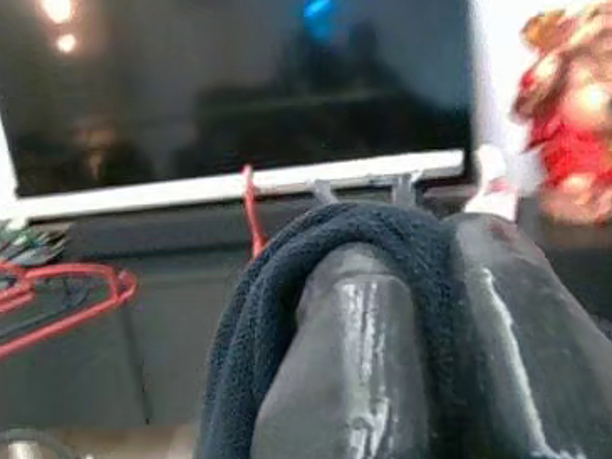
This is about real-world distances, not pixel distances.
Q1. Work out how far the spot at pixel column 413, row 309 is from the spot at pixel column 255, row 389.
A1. I'd say 2.9 centimetres.

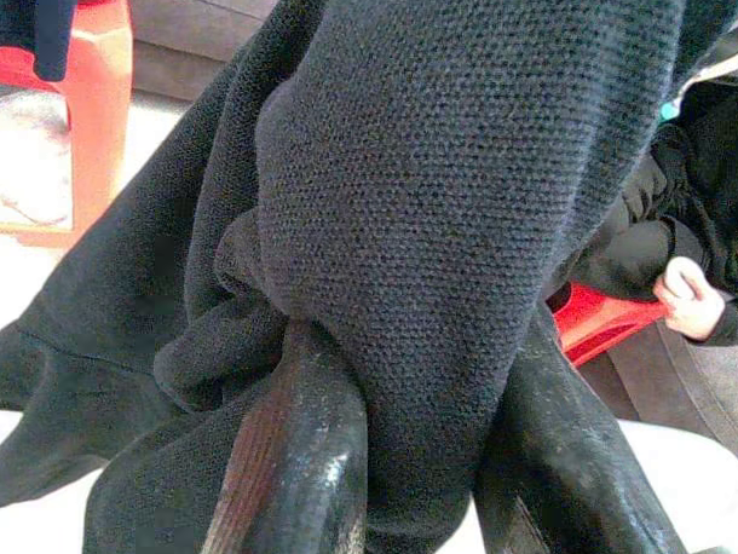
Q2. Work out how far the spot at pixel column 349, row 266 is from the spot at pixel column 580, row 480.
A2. I'd say 3.7 centimetres.

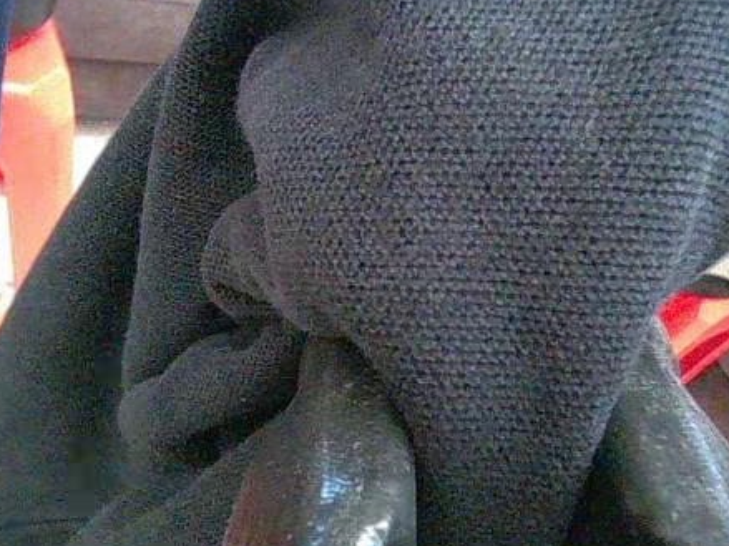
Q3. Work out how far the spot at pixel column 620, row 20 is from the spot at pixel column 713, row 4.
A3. I'd say 0.8 centimetres.

